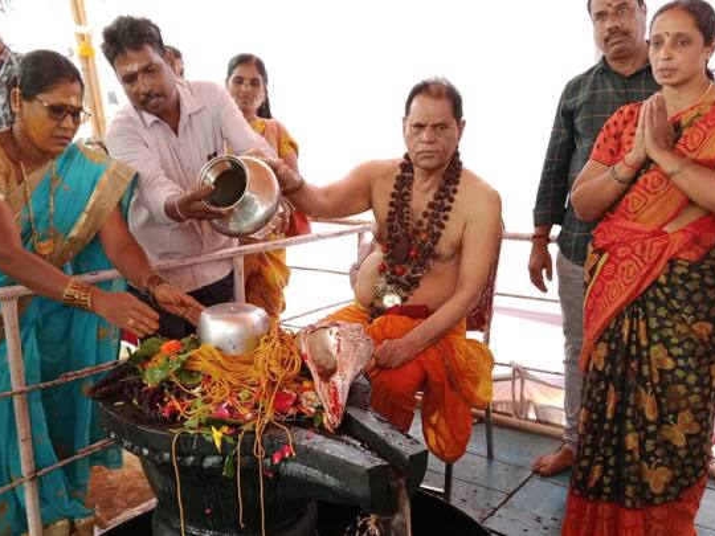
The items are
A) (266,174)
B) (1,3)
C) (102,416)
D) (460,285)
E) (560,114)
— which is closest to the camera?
(102,416)

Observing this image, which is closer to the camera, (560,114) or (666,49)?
(666,49)

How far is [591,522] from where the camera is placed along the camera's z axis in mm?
2605

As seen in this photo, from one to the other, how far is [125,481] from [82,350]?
3.18ft

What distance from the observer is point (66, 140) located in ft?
6.85

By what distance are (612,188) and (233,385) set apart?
157 cm

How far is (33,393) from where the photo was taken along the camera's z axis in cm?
225

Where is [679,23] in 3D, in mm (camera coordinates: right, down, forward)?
(1063, -810, 2243)

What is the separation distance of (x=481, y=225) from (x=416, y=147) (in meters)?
0.40

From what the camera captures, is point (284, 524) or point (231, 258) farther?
point (231, 258)

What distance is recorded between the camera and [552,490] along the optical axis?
3.17m

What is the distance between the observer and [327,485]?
1465 mm

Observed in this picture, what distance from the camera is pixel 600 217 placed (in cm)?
259

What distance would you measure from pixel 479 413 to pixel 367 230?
126 centimetres

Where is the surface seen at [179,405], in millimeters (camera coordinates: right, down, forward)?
(-450, 348, 1635)

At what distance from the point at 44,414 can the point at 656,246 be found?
2.27 meters

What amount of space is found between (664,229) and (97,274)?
203cm

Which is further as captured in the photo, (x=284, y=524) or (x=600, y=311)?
(x=600, y=311)

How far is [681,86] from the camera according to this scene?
7.71ft

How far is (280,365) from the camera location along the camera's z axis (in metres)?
1.77

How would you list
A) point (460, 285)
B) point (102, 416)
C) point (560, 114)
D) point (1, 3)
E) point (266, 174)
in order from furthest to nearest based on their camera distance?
point (1, 3), point (560, 114), point (460, 285), point (266, 174), point (102, 416)

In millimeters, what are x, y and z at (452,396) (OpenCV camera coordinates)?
(357, 487, 2519)

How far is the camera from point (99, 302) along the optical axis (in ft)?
6.54
